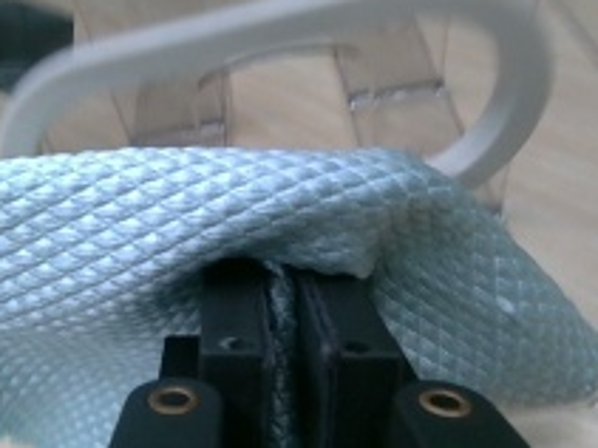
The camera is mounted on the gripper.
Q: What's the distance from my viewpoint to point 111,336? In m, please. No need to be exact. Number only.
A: 0.09
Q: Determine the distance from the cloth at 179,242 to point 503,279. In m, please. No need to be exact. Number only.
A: 0.05
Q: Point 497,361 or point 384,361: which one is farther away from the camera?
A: point 497,361
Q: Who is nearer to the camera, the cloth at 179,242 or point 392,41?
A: cloth at 179,242
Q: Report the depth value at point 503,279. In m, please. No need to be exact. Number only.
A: 0.10
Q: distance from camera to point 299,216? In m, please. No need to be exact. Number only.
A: 0.09
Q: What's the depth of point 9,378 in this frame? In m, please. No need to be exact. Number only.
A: 0.10
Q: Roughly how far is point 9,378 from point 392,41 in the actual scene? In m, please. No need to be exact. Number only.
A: 0.27
